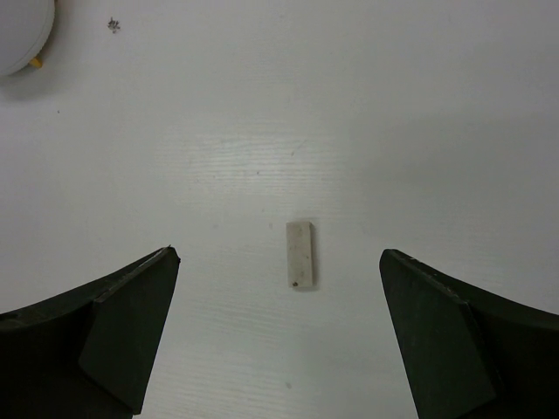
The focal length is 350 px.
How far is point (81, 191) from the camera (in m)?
0.364
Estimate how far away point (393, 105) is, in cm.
29.0
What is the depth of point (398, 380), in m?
0.255
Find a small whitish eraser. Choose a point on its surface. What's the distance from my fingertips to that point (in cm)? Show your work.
Where the fingertips would meet: at (276, 256), depth ≈ 14.9 cm
Small whitish eraser: at (300, 236), depth ≈ 28.8 cm
Forward = object depth − fingertip depth = 28.8 − 14.9 = 13.9 cm
Right of the fingertips ≈ 2.0 cm
Down from the fingertips ≈ 0.3 cm
Distance = √(forward² + right² + down²) = √(13.9² + 2.0² + 0.3²) = 14.0 cm
